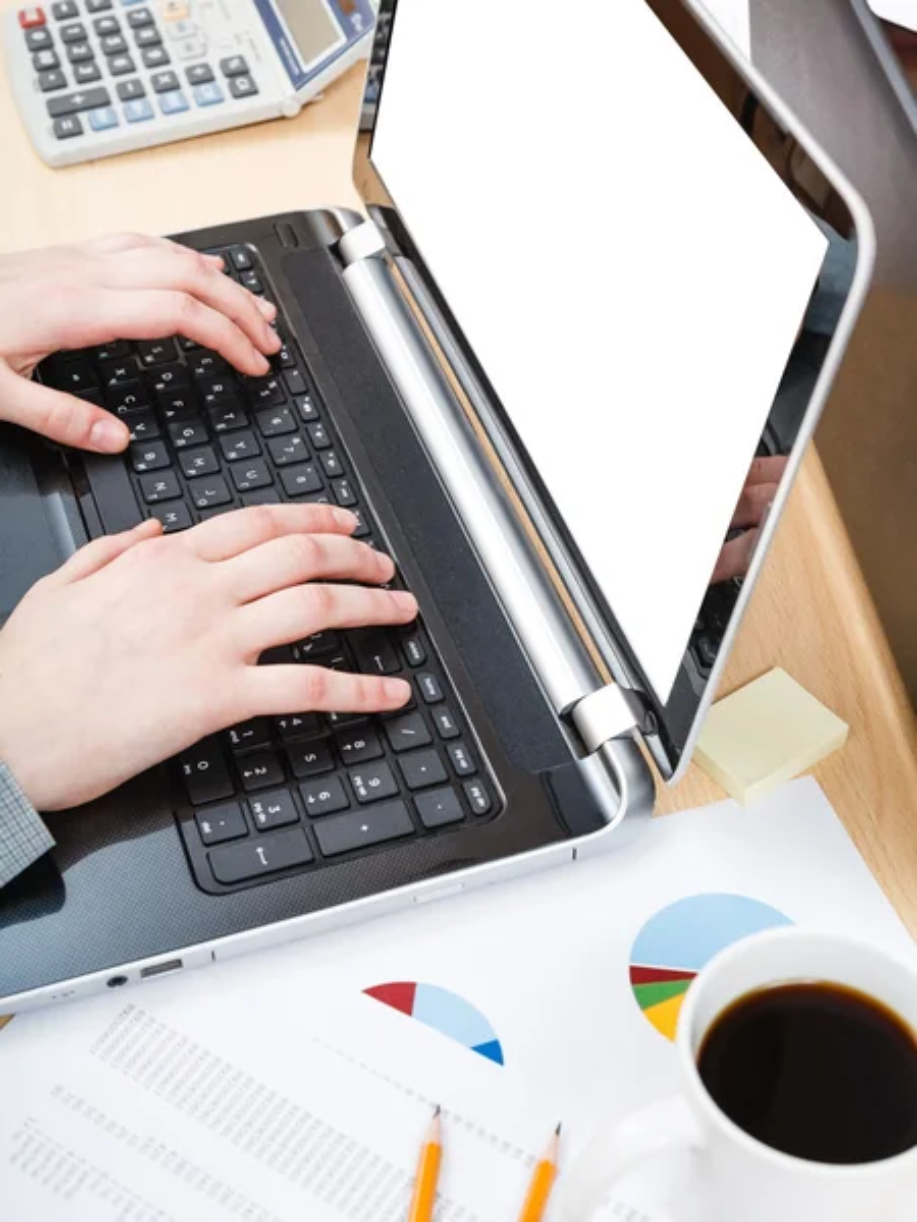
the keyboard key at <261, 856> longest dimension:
36 millimeters
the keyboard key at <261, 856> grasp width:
13 millimeters
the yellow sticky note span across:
53 millimeters
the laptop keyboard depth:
833 millimeters
